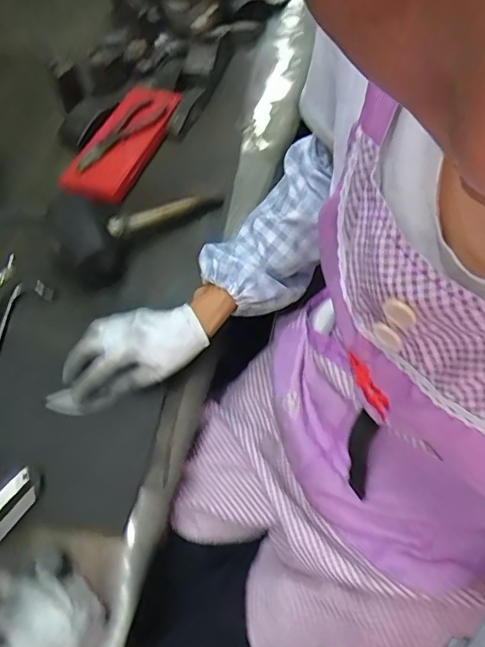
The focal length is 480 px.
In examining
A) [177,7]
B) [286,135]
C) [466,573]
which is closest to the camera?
[466,573]

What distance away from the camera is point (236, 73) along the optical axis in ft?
3.354

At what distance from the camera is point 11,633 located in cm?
34.2

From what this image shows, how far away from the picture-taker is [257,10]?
1.069 meters

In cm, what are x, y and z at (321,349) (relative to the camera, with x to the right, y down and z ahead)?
(7.2, 2.4, 43.6)

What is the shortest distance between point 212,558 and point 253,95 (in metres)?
0.922

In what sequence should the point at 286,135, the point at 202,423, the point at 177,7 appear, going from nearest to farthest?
the point at 202,423, the point at 286,135, the point at 177,7

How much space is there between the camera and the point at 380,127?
270 mm

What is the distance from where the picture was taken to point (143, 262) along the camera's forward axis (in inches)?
24.99

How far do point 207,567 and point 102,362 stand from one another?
277 millimetres

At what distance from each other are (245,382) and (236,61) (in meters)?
0.772

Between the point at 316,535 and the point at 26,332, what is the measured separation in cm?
40.7

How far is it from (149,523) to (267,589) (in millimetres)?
138

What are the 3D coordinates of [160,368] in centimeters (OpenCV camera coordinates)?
(-8.4, 4.6, 48.8)

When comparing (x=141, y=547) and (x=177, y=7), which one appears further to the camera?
(x=177, y=7)

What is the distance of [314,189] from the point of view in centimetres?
48.3

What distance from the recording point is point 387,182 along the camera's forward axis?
278 mm

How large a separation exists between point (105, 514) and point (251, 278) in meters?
0.298

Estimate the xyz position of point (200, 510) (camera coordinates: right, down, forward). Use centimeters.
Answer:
(-4.4, 19.9, 50.7)

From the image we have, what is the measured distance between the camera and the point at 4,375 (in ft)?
1.798

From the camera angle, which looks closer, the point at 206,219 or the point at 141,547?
the point at 141,547

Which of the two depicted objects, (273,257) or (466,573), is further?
(273,257)

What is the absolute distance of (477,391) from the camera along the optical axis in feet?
0.852
